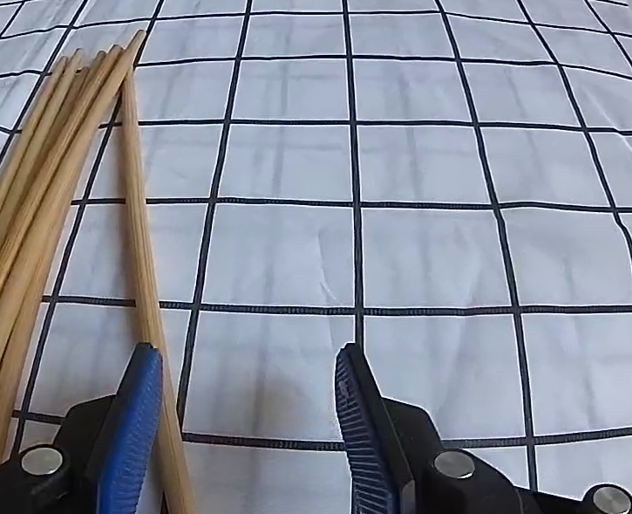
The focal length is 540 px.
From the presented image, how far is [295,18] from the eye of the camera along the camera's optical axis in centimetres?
23.1

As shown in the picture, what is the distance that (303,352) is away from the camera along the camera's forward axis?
0.14 meters

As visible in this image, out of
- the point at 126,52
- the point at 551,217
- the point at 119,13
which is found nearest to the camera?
the point at 551,217

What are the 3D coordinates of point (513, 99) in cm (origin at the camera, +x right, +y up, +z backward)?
(8.0, 6.1, -19.8)

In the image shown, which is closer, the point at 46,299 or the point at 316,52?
the point at 46,299

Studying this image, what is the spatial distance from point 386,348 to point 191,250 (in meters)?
0.07

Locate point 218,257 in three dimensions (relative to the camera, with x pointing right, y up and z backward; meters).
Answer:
(-0.029, 0.000, -0.160)

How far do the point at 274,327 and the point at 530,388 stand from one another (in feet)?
0.24

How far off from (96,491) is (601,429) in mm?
128

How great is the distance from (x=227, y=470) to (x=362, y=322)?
0.178 ft

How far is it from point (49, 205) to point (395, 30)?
0.16m

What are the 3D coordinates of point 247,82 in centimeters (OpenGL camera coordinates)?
(-2.7, 7.0, -20.5)

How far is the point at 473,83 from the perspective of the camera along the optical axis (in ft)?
0.67

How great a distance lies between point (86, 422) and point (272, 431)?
5.6 centimetres

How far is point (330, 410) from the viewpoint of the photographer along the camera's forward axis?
5.32 inches

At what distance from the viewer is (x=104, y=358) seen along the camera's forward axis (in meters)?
0.14

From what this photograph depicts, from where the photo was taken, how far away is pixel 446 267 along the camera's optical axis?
0.518 feet

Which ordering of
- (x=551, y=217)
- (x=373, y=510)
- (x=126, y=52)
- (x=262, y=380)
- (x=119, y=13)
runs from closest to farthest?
(x=373, y=510) < (x=262, y=380) < (x=551, y=217) < (x=126, y=52) < (x=119, y=13)

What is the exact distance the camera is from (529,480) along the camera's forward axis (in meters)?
0.12

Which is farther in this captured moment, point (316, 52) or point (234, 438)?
point (316, 52)

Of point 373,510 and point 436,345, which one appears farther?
point 436,345

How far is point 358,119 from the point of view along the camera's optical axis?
193 mm

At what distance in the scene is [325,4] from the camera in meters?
0.24
